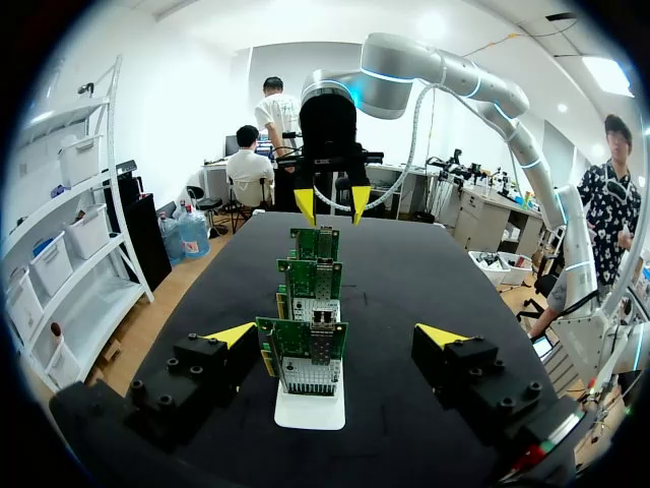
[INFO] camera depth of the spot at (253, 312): 1.1 ft
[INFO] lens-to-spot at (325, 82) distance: 0.9 ft
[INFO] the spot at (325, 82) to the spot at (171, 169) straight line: 7.8 ft
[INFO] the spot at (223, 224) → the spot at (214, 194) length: 1.8 ft
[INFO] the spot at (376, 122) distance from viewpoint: 8.3 ft
